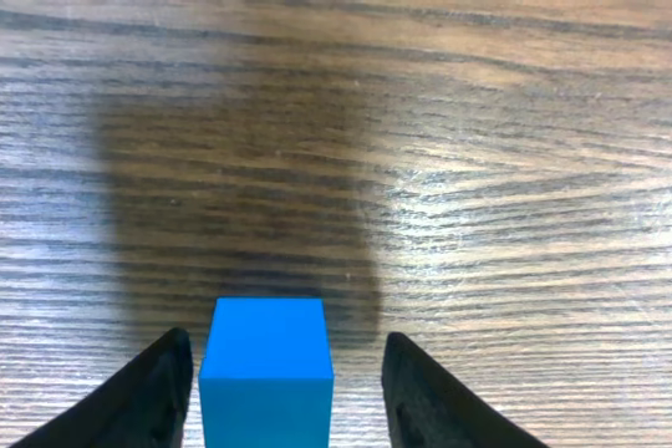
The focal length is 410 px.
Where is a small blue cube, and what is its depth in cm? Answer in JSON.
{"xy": [265, 381], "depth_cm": 7.5}
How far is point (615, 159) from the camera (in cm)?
8.8
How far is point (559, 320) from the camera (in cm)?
10.5
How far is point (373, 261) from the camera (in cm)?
9.7
